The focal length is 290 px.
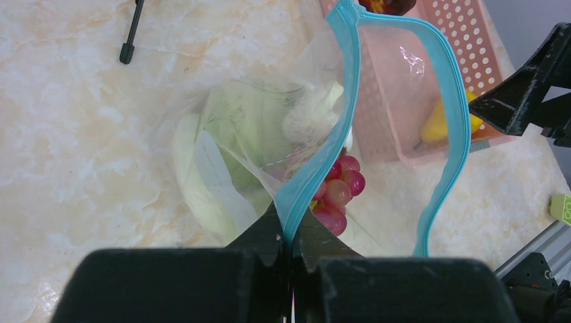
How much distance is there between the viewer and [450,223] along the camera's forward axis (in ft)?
1.433

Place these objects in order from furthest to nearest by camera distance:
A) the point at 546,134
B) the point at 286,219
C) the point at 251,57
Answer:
the point at 251,57 > the point at 546,134 > the point at 286,219

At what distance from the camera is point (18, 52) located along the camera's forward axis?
29.5 centimetres

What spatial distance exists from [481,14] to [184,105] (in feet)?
1.383

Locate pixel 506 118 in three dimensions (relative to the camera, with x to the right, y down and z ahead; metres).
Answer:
(0.221, -0.044, 0.294)

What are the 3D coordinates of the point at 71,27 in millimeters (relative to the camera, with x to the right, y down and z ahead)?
(-239, -147, 314)

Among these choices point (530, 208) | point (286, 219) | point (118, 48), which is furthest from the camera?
point (530, 208)

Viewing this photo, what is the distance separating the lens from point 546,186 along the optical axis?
517mm

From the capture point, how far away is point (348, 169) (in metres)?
0.195

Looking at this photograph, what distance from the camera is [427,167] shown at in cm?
43.9

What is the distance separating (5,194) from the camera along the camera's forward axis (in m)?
0.275

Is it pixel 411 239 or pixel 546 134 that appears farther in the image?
pixel 411 239

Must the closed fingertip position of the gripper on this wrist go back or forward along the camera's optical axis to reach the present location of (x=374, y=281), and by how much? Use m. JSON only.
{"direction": "back", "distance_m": 0.117}

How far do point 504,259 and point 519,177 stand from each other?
145mm

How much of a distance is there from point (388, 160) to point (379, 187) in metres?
0.072

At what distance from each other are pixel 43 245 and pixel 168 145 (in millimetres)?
151

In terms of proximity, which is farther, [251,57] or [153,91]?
[251,57]

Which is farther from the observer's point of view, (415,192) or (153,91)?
(415,192)

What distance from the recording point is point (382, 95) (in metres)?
0.330

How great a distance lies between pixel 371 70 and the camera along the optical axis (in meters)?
0.340

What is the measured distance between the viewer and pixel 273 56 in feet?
1.263

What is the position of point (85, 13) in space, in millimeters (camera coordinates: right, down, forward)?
(-228, -165, 320)

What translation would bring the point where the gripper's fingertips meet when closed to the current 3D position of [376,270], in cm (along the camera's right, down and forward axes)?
(1.0, -0.7, -11.7)

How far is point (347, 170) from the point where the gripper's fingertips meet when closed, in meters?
0.060

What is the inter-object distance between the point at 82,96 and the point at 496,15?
0.696m

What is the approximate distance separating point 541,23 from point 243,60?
0.555 meters

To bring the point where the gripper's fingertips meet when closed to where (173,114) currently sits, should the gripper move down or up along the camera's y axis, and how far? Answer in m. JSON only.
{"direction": "up", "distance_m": 0.073}
